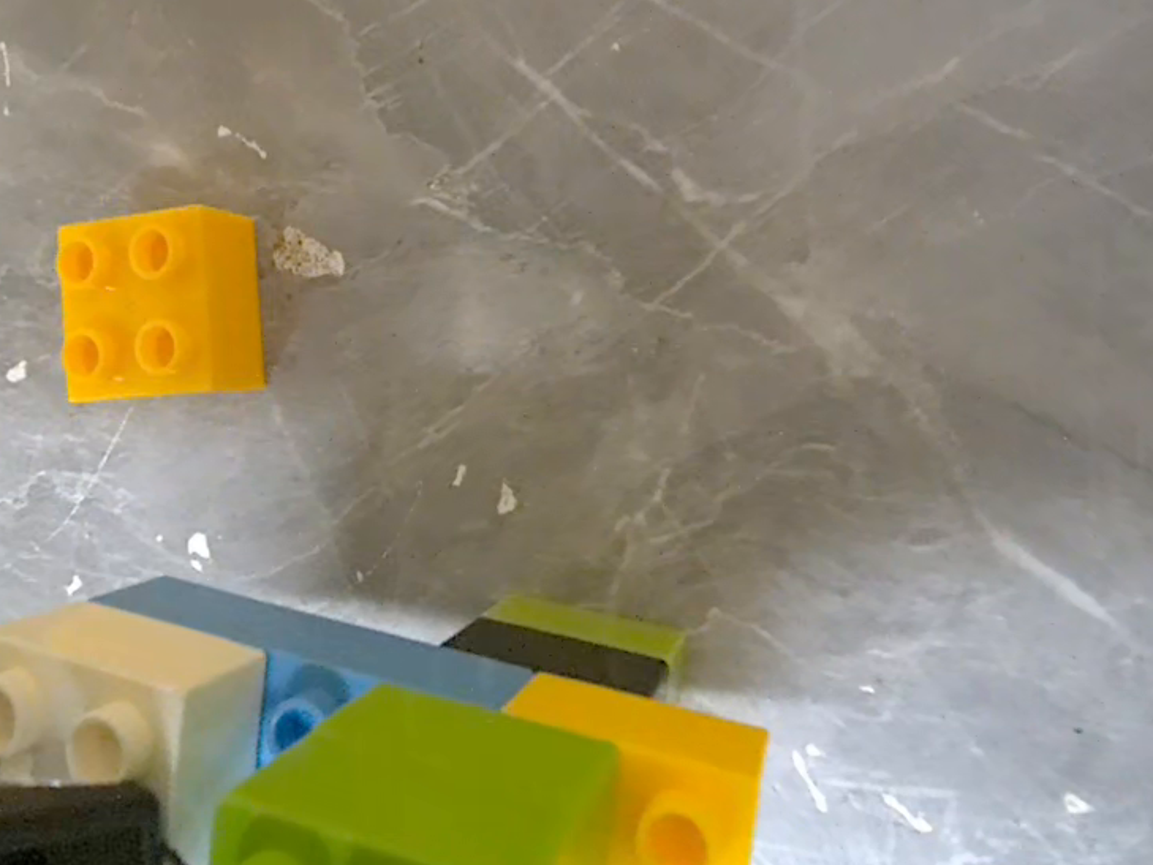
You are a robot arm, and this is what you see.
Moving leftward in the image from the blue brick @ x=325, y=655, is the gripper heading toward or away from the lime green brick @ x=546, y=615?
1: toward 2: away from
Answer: 2
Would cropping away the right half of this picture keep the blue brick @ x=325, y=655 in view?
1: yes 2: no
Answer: 1
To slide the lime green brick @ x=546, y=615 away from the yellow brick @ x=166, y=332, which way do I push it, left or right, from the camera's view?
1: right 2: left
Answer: 1
